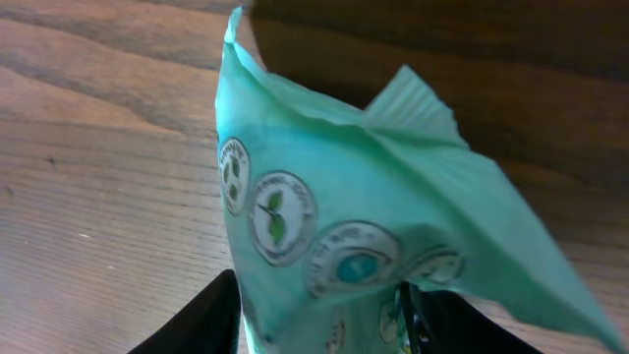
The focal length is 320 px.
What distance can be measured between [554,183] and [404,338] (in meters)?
0.055

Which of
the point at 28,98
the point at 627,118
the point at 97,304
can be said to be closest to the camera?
the point at 627,118

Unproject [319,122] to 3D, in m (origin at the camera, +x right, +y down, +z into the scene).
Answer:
(0.002, -0.011, 0.067)

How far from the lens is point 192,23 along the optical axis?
78 millimetres

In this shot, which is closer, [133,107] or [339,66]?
[339,66]

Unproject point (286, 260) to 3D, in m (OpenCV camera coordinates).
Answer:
(-0.005, 0.018, 0.069)

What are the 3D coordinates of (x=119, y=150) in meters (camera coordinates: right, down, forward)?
(-0.063, -0.008, 0.104)

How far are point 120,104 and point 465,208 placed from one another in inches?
3.88

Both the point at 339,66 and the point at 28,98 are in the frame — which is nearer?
the point at 339,66

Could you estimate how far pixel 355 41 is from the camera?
70 millimetres

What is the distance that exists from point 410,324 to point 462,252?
27 millimetres

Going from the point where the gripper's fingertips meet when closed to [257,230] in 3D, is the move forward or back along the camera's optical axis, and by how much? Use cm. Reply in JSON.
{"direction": "back", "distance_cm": 2.5}

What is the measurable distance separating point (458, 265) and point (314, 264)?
33 mm

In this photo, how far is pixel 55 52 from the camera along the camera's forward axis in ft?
0.305

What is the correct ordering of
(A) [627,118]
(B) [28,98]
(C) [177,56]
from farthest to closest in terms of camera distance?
(B) [28,98] > (C) [177,56] > (A) [627,118]

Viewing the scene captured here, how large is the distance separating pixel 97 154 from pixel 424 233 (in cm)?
10.7

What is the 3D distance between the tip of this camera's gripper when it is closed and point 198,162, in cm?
5.2

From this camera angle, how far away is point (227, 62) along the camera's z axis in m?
0.075

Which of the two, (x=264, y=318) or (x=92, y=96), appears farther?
(x=92, y=96)

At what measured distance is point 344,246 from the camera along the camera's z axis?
6.6 cm

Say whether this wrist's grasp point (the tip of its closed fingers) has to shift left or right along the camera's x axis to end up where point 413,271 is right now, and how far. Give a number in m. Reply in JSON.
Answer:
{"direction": "right", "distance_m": 0.023}

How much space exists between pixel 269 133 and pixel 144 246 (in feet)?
0.286

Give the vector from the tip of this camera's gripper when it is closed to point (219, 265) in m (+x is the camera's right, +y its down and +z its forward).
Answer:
(-0.034, -0.002, 0.023)

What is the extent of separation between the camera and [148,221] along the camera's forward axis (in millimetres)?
116

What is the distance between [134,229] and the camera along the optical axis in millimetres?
121

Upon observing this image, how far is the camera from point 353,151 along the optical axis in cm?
6.6

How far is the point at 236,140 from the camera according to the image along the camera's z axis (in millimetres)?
71
